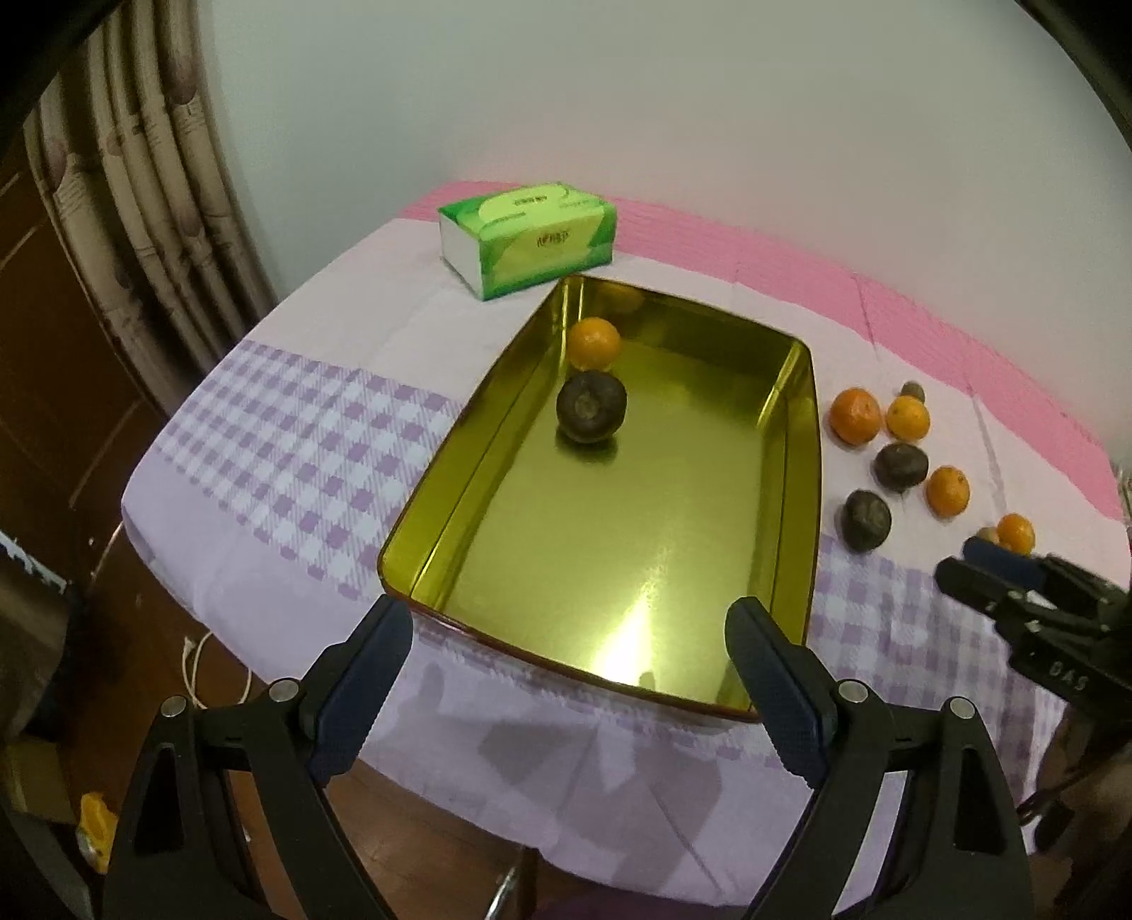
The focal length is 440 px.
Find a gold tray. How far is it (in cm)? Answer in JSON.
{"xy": [595, 563], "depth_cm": 21.5}
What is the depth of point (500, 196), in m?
0.33
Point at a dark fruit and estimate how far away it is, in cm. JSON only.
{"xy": [591, 400], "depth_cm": 23.9}
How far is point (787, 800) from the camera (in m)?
0.15
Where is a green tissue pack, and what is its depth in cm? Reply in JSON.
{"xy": [521, 238], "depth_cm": 30.3}
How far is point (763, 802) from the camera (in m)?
0.15
